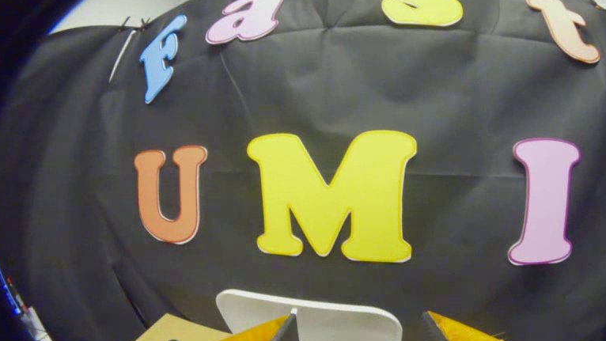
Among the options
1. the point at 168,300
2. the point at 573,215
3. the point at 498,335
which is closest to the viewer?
the point at 573,215

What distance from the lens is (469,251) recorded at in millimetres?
386

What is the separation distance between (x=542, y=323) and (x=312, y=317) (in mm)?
669

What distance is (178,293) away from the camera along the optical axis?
0.64m

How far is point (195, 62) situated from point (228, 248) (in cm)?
60.0

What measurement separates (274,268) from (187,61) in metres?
0.72

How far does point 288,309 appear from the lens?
18.6cm

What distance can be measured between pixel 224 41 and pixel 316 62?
12.19 inches

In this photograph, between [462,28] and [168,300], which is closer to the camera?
[462,28]

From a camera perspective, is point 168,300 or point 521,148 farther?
point 168,300

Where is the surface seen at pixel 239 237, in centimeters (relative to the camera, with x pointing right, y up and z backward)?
(-15.6, -17.1, -56.2)

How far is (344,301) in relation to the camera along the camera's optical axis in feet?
1.57

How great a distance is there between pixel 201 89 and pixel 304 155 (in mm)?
382

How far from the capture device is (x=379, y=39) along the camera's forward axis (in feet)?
1.55

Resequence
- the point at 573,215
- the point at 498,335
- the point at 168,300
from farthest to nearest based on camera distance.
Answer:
the point at 168,300 > the point at 498,335 > the point at 573,215

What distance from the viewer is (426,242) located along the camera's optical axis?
1.387ft

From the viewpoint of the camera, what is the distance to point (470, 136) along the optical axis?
1.315 ft

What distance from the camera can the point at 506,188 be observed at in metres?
0.36

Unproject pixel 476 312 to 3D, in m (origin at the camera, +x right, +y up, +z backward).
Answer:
(0.375, -0.356, -0.375)

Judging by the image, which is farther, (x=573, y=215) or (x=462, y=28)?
(x=462, y=28)

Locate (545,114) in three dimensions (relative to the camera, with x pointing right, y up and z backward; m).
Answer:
(0.474, 0.166, -0.325)

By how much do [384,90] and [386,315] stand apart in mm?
452

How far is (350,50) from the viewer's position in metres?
0.49
